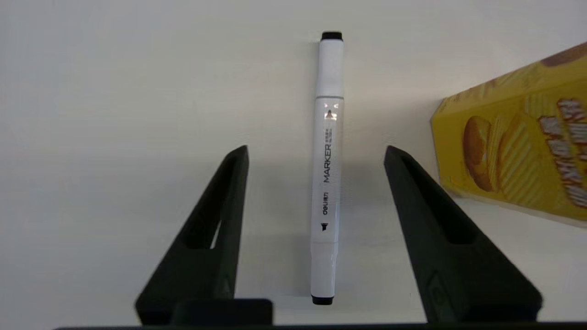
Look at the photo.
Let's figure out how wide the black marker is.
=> 0.6 inches
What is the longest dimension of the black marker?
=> 6.4 inches
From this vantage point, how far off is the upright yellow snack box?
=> 4.2 inches
